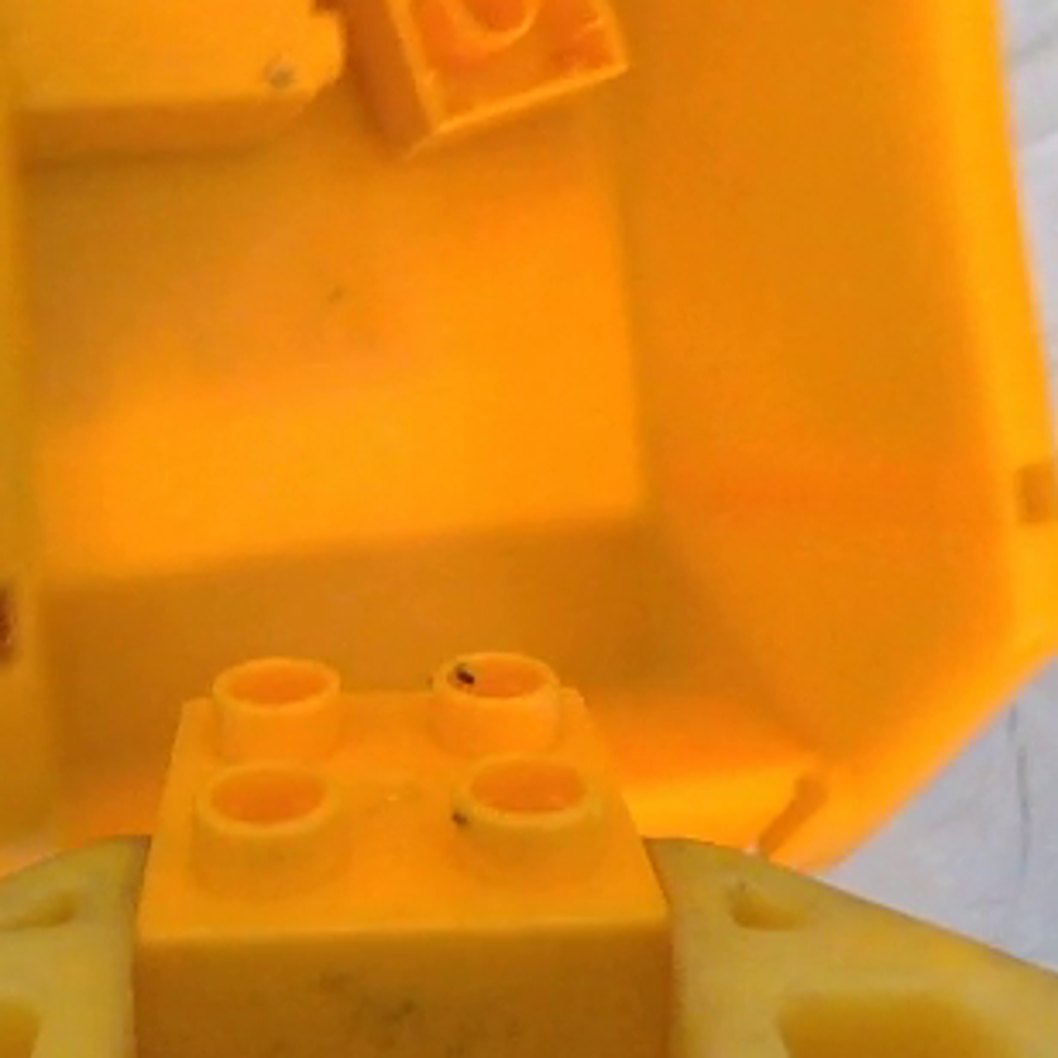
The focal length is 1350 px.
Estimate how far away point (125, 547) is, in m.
0.192
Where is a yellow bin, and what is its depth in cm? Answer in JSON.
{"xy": [448, 183], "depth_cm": 20.9}
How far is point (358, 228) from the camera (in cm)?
20.4
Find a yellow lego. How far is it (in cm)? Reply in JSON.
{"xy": [400, 908], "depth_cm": 6.9}
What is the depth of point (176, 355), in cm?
19.5
